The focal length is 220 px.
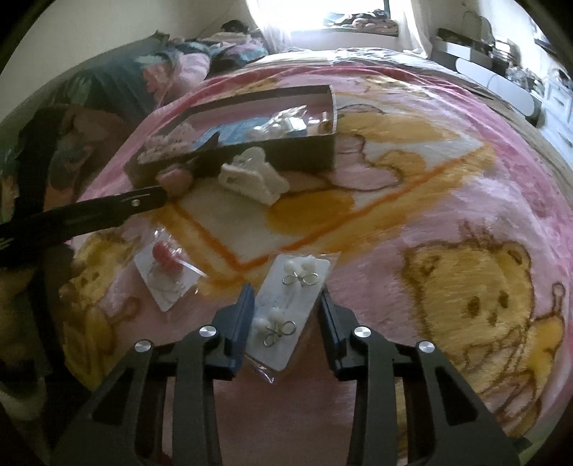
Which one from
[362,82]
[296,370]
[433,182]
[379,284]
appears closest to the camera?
[296,370]

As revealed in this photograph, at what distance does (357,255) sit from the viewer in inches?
5.67

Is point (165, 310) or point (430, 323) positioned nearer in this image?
point (430, 323)

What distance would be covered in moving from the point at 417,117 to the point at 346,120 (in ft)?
0.433

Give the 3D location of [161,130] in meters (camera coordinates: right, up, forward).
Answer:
(-0.228, 0.195, 0.329)

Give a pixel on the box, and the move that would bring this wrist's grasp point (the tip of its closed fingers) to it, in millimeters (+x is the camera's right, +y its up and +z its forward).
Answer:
(298, 153), offset (13, 117, 78)

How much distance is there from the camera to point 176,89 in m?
0.597

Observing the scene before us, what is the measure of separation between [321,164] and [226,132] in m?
0.189

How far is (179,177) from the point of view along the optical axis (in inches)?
8.28

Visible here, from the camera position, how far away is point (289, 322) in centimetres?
9.9

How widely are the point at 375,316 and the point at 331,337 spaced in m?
0.055

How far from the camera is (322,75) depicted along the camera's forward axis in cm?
51.1

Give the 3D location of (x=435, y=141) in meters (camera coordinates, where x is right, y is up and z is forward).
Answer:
(0.207, 0.128, 0.228)

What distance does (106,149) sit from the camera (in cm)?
47.8

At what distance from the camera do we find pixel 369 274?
0.133 metres

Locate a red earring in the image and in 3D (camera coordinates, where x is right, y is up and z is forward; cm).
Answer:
(166, 272), at (-8.5, -2.7, 14.2)

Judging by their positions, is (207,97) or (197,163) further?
(207,97)

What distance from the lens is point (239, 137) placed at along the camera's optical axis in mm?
295

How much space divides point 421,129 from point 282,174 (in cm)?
22.5
